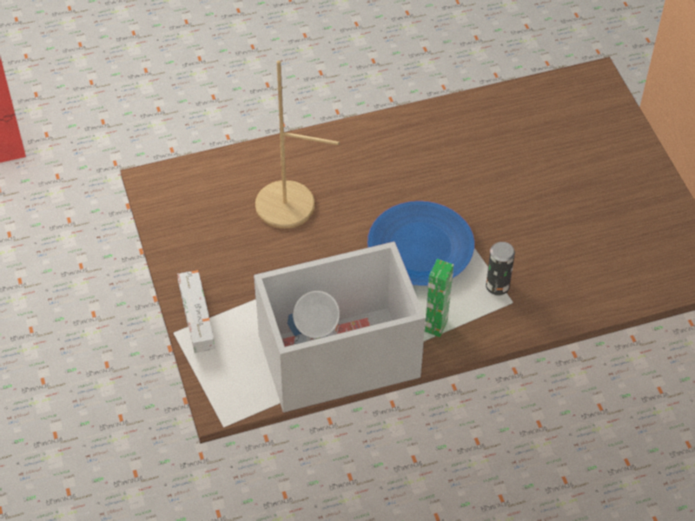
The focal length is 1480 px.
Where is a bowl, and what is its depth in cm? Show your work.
Pixel: (316, 313)
Edges: (316, 291), (316, 337)
Apparent size = 337 − 291 = 46 px
Physical size ≈ 9.4 cm
Depth = focal length × physical size / apparent size = 1480 × 9.4 / 46 = 302.4 cm
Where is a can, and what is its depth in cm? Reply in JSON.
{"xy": [499, 268], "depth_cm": 316.9}
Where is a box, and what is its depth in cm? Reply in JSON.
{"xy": [439, 297], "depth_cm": 307.3}
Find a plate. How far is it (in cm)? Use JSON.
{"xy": [424, 237], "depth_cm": 334.4}
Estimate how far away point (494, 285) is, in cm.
322.0
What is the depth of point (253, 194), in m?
3.422
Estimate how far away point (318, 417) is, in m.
3.988
